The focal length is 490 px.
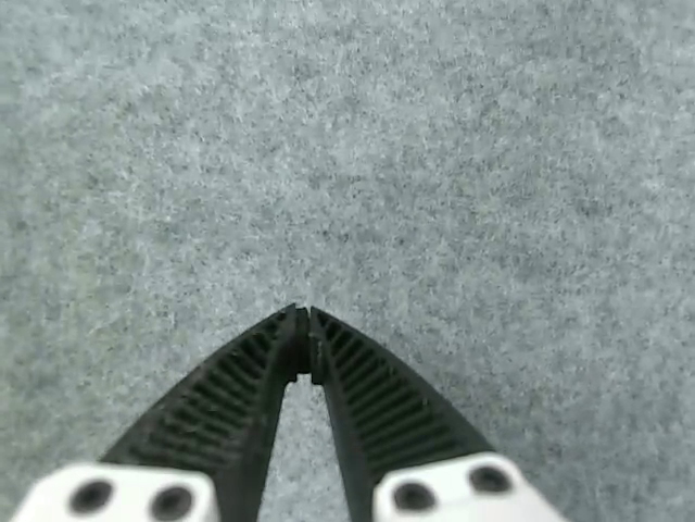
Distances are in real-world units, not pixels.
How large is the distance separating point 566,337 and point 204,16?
0.524 ft

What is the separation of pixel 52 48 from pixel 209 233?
7.5 cm

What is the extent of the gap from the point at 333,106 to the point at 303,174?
0.082 feet

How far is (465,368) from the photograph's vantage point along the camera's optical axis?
0.16m

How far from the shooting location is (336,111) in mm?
164

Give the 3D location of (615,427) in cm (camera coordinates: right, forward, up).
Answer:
(9.2, 16.7, -5.8)

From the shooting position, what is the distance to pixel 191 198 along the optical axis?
6.19 inches

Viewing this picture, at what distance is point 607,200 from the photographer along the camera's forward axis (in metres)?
0.17

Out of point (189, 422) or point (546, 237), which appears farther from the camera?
point (546, 237)

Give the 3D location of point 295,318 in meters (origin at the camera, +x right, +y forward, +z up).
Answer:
(-0.012, 0.126, -0.016)

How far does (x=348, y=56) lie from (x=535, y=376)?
0.12m

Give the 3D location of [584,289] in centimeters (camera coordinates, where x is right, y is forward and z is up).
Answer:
(8.3, 17.0, -1.2)

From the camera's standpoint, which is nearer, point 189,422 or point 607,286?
point 189,422

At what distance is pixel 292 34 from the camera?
163mm

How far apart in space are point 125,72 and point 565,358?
0.17m

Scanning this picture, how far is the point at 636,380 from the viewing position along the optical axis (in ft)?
0.56

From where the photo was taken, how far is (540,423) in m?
0.17

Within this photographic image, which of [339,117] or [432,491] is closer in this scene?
[432,491]

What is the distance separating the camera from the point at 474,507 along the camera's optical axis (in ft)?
0.24

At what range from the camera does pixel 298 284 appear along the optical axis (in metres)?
0.16

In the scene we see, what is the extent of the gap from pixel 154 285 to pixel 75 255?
0.083ft
